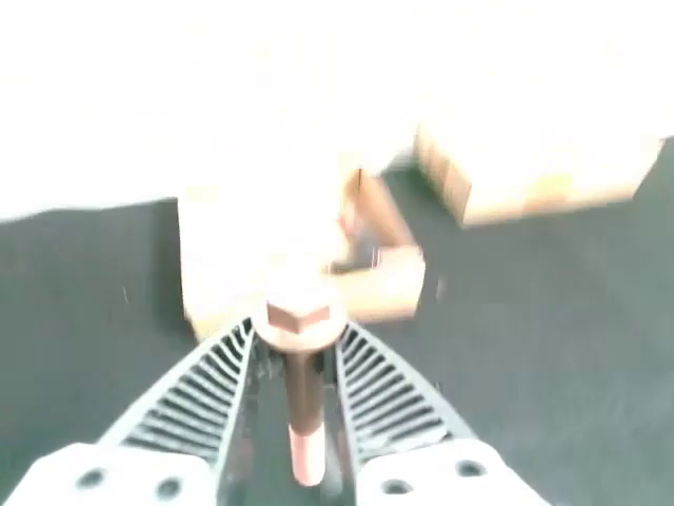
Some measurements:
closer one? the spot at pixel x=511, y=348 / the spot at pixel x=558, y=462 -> The spot at pixel x=558, y=462
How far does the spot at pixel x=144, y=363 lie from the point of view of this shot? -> 312 mm
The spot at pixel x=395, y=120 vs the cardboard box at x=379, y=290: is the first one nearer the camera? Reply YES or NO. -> NO
